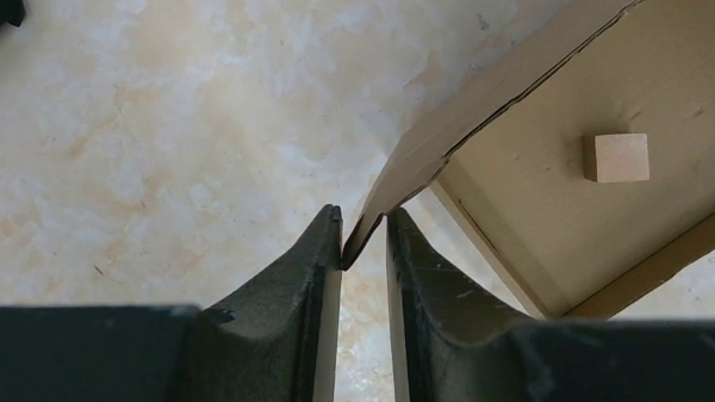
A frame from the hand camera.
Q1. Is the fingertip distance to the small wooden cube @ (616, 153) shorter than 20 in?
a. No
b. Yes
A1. b

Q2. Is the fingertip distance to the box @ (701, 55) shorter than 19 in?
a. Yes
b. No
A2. a

